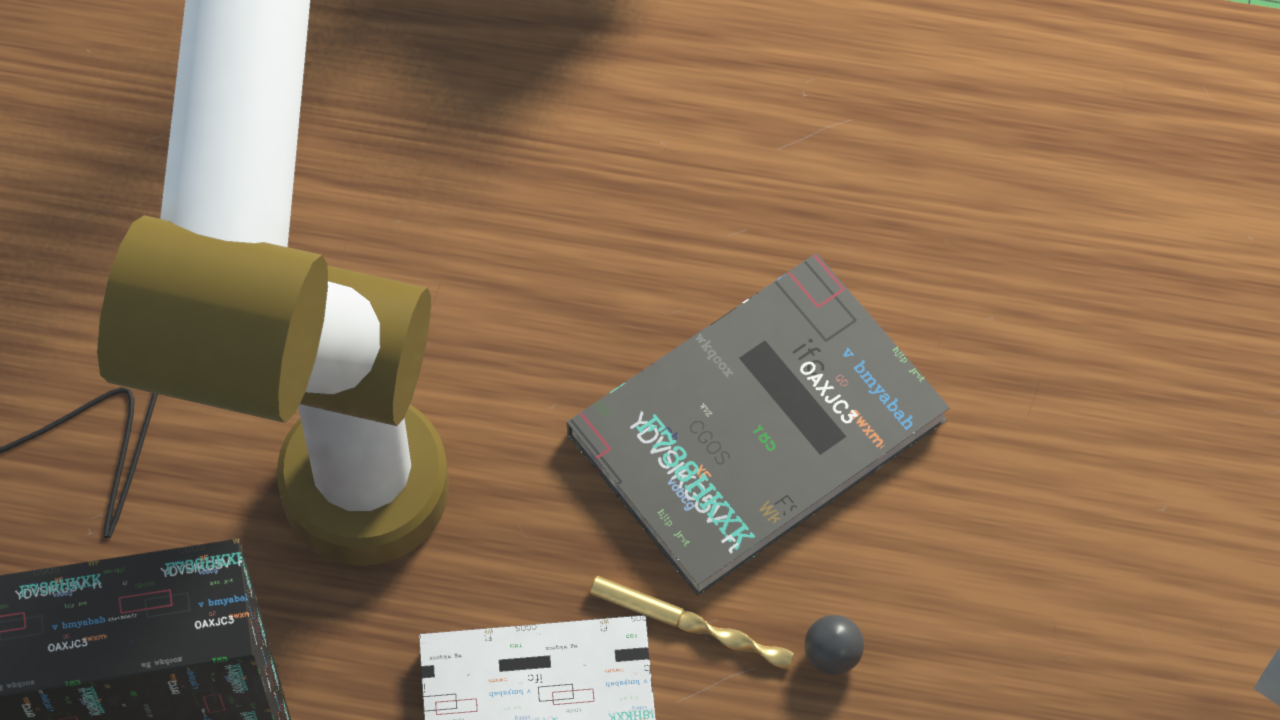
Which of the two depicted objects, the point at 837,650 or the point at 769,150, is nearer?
the point at 837,650

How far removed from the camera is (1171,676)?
173.2 cm

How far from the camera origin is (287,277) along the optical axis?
4.224ft

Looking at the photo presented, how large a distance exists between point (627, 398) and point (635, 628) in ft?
0.45

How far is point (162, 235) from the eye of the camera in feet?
4.26

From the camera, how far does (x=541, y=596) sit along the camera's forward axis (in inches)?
68.82

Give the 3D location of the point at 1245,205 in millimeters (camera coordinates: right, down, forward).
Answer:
(354, -90, 1855)

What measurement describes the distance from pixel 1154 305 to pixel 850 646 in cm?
28.8

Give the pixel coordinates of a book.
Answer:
(757, 423)

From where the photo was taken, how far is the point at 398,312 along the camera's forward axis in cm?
156.4

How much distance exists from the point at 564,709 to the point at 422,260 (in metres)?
0.29

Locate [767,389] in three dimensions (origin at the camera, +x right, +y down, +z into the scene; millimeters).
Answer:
(72, 17, 1782)

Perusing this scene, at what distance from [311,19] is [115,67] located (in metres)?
0.12

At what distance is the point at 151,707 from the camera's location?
1.45m

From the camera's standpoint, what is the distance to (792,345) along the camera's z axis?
179.4 cm

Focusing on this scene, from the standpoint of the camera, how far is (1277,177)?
1.86 m

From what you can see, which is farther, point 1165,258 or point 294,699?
point 1165,258

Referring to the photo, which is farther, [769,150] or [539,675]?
[769,150]
